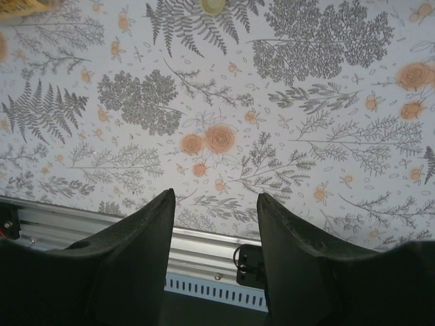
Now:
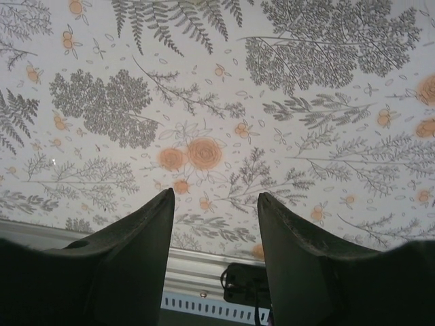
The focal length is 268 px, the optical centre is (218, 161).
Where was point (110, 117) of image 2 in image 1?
[143, 109]
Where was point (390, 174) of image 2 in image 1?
[382, 153]
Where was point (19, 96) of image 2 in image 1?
[73, 94]
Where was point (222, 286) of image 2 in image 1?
[235, 268]
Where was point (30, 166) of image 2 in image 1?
[74, 153]
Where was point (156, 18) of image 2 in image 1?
[183, 29]
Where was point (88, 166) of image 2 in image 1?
[122, 152]
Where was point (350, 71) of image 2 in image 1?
[339, 64]
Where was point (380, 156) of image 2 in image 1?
[371, 137]
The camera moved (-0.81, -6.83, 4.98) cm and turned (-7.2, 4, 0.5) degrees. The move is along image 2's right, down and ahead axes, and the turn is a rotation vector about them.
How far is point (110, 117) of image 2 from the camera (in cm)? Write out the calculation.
Same point in image 1: (143, 109)
Lens distortion: small
With the camera's turn undone = (143, 109) rotated by (7.2, -4, -0.5) degrees = (119, 72)
Disparity in y = 72 - 117 = -45 px
Pixels from centre = 72 - 161 = -89 px
Depth = (focal length * move down - pixels from centre * move ahead) / disparity = (268 * (-6.83) - (-89) * 4.98) / (-45) = (-1830.44 - (-443.22)) / (-45) = -1387.22 / (-45) = 30.8 cm
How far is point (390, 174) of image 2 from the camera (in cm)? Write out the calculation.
Same point in image 1: (382, 153)
Lens distortion: small
With the camera's turn undone = (382, 153) rotated by (7.2, -4, -0.5) degrees = (359, 119)
Disparity in y = 119 - 174 = -55 px
Pixels from centre = 119 - 161 = -42 px
Depth = (focal length * move down - pixels from centre * move ahead) / disparity = (268 * (-6.83) - (-42) * 4.98) / (-55) = (-1830.44 - (-209.16)) / (-55) = -1621.28 / (-55) = 29.5 cm
